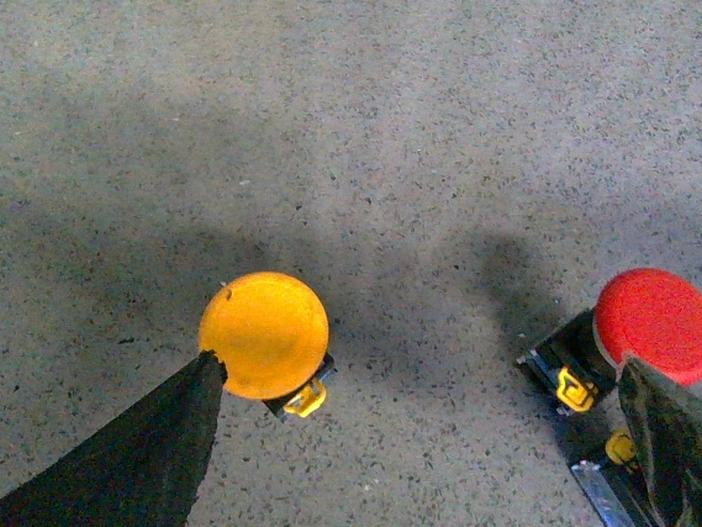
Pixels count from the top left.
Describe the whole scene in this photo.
A speckled grey surface is seen from close above, with a round orange-yellow cap on a dark base near the middle left and a round red cap on a similar base at the right. Both bases have small yellow parts, and part of another dark piece with a yellow part shows at the lower right. Dark gripper fingers reach in from the lower left and lower right corners.
would 2cm of forward travel leave the gripper short of the yellow button at [264, 336]
yes
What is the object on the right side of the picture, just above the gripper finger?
A round red cap on a dark base
gripper axis vs the yellow button at [264, 336]: inside 2cm?
no
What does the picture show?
It shows two small button-like objects with round caps, one orange-yellow and one red, on a speckled grey surface between dark gripper fingers.
